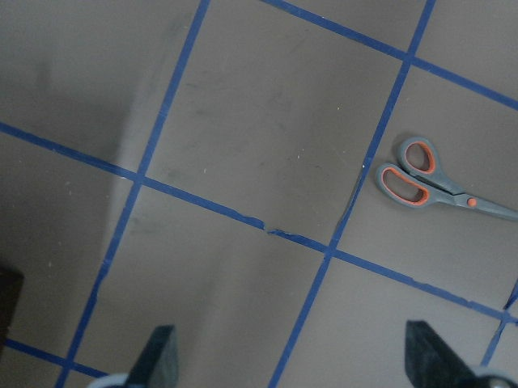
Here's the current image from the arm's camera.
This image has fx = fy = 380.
Operator: Give the lateral move that would center the gripper on the scissors at column 435, row 187. Report lengths in mm.
Robot: Best guess: 190 millimetres to the right.
Operator: Tool tip moves 400 millimetres along its heading. Still short of the scissors at column 435, row 187 afterwards?
Robot: No.
